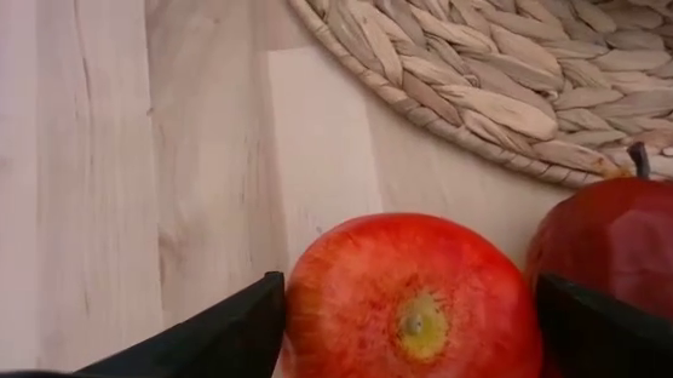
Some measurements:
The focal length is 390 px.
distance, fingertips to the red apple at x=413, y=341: 0.018 m
